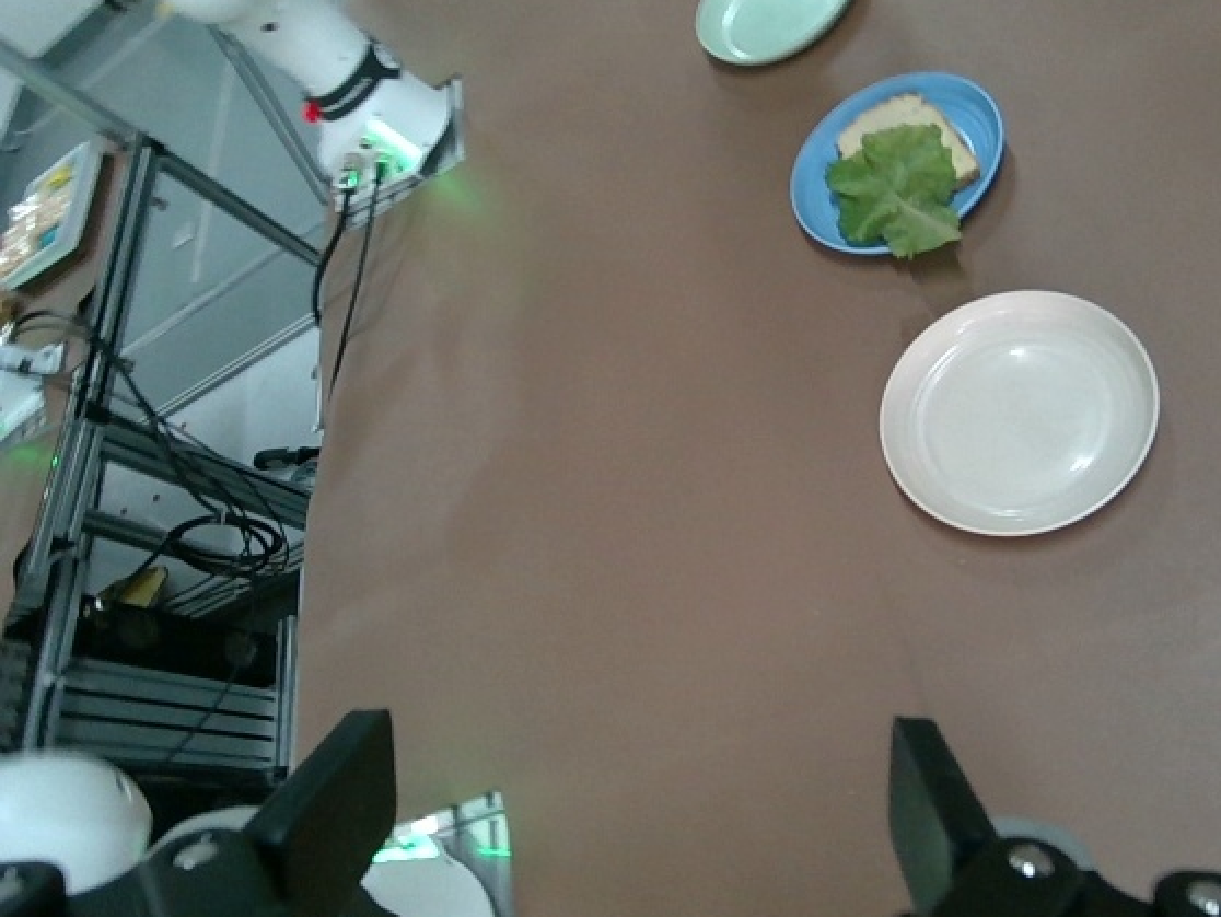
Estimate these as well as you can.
Which way sideways should the blue plate @ [959, 97] move so that it sits halfway across the photo horizontally? left
Is the width of the leaf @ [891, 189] over 4 cm? (Y/N) Y
Hey, the place where the blue plate @ [959, 97] is: how would the leaf @ [891, 189] have to move to get there, in the camera's left/right, up/down and forward/back? right 6.9 cm, then up 9.3 cm, then forward 2.7 cm
